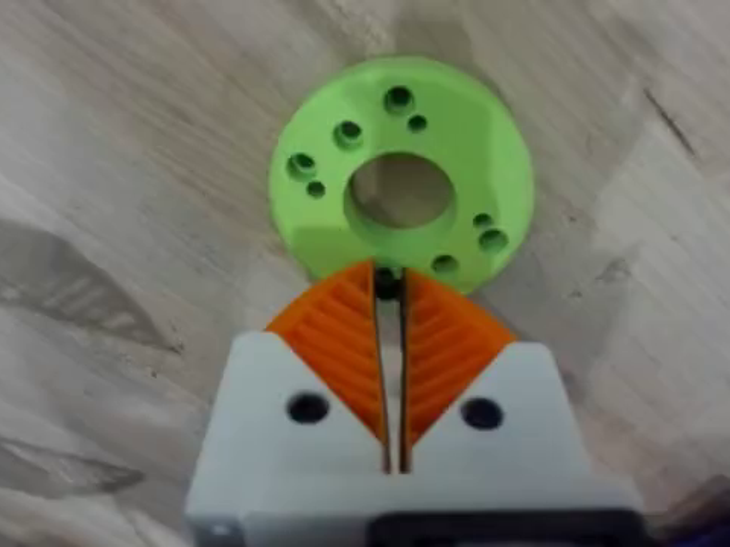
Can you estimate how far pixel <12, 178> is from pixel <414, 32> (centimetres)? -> Pixel <12, 178> lies at a distance from pixel <414, 32> of about 15.9 centimetres.
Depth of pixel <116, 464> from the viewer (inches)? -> The estimated depth of pixel <116, 464> from the camera is 11.9 inches.
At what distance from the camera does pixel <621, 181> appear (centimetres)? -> The z-distance from the camera to pixel <621, 181> is 19.2 centimetres.
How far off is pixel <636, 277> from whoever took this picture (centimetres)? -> Along the camera's viewing axis, pixel <636, 277> is 21.2 centimetres out.
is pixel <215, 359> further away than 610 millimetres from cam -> nope
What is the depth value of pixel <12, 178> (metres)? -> From the viewpoint of this photo, pixel <12, 178> is 0.213 metres away.
